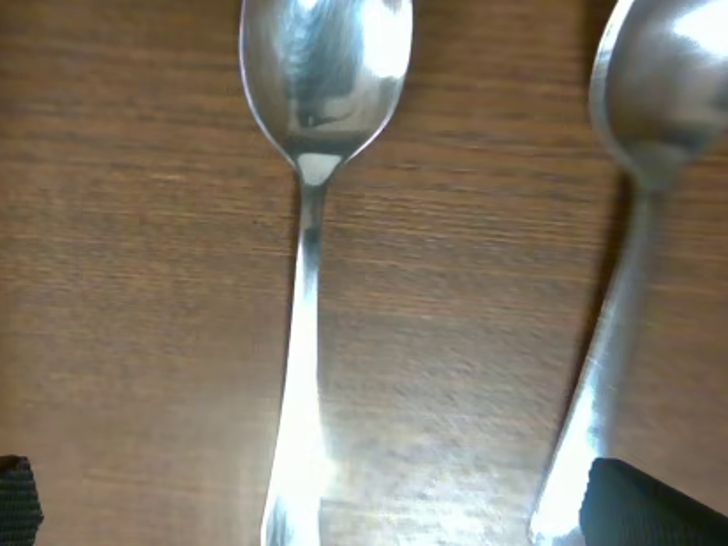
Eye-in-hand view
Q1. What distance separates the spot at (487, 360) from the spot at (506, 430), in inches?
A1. about 1.0 inches

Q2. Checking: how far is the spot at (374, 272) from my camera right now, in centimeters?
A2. about 16.4 centimeters

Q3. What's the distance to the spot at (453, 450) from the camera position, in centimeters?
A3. about 18.0 centimeters

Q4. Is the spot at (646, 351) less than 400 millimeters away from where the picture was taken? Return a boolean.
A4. true

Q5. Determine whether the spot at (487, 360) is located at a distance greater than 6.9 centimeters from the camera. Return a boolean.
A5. true

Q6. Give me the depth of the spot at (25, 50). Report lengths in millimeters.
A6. about 141 millimeters

